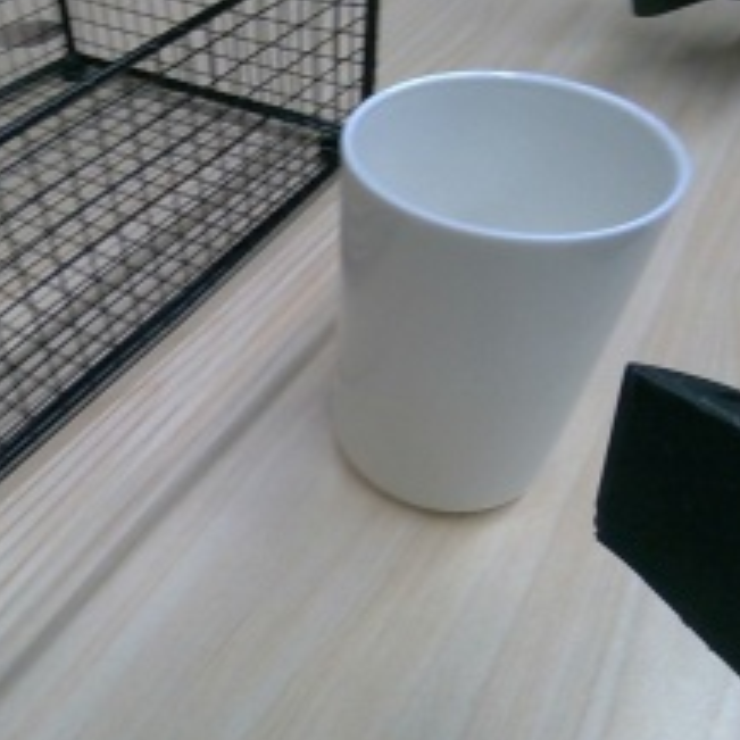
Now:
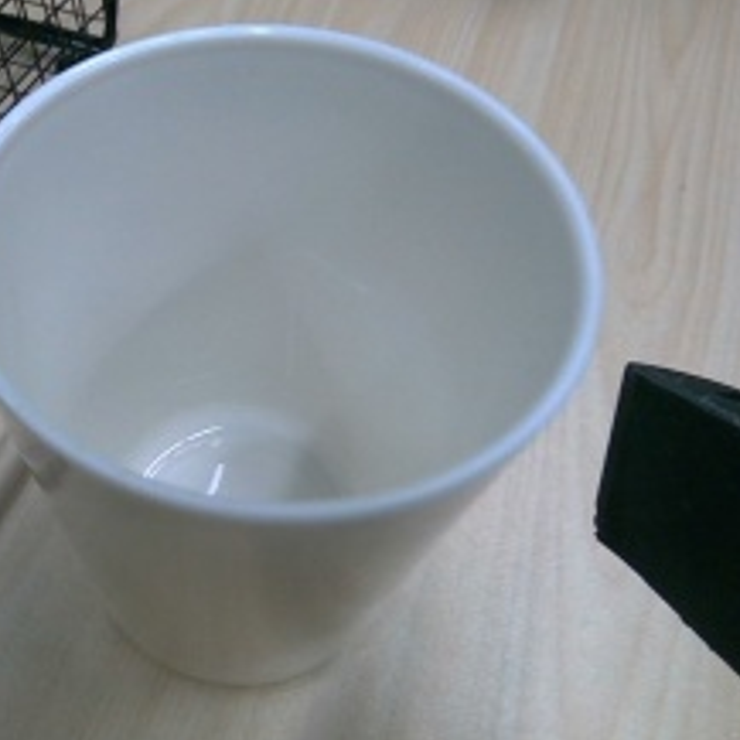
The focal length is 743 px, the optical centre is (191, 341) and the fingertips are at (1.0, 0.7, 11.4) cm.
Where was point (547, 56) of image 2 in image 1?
[713, 164]
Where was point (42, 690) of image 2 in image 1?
[294, 502]
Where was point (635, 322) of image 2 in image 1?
out of view
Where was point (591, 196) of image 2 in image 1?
out of view
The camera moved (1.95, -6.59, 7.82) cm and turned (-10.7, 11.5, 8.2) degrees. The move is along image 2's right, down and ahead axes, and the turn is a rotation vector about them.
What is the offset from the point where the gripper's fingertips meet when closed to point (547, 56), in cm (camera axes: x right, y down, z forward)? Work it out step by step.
Match in image 1: (713, 164)
Lens distortion: small
Without the rotation = (713, 164) rotated by (10.7, -11.5, -8.2) degrees = (505, -24)
Disparity in y = -24 − 56 = -80 px
Pixels from centre = -24 − 341 = -365 px
Depth = (focal length × move down − pixels from centre × move ahead) ÷ disparity = (743 × (-6.59) − (-365) × 7.82) ÷ (-80) = (-4896.37 − (-2854.3)) ÷ (-80) = -2042.07 ÷ (-80) = 25.5 cm
Right of the camera ≈ 12.4 cm
Down from the camera ≈ -9.9 cm
From the fingertips = (right, down, depth) − fingertips = (12.4, -9.9, 25.5) − (1.0, 0.7, 11.4) = (11.4, -10.6, 14.1) cm
Between the fingers? no
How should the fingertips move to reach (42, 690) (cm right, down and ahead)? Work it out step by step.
Match in image 1: (294, 502)
Lens distortion: small
Without the rotation = (294, 502) rotated by (10.7, -11.5, -8.2) degrees = (155, 355)
Disparity in y = 355 − 690 = -335 px
Pixels from centre = 355 − 341 = 14 px
Depth = (focal length × move down − pixels from centre × move ahead) ÷ disparity = (743 × (-6.59) − 14 × 7.82) ÷ (-335) = (-4896.37 − 109.48) ÷ (-335) = -5005.85 ÷ (-335) = 14.9 cm
Right of the camera = (x − centre x) × depth ÷ focal length = (42 − 191) × 14.9 ÷ 743 = -3.0 cm
Down from the camera = (y − centre y) × depth ÷ focal length = (690 − 341) × 14.9 ÷ 743 = 7.0 cm
From the fingertips = (right, down, depth) − fingertips = (-3.0, 7.0, 14.9) − (1.0, 0.7, 11.4) = (-4.0, 6.3, 3.5) cm
Between the fingers? no
